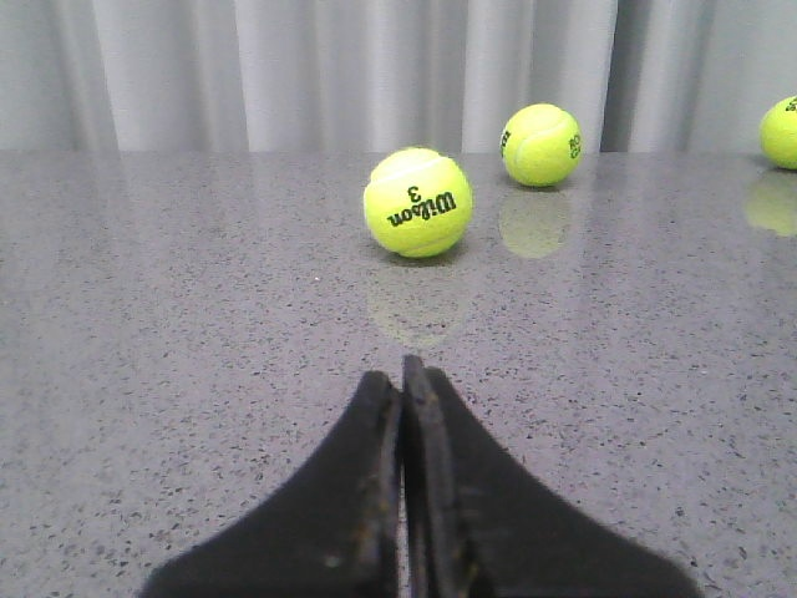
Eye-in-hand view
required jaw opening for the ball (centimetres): 6.7
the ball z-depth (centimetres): 35.7
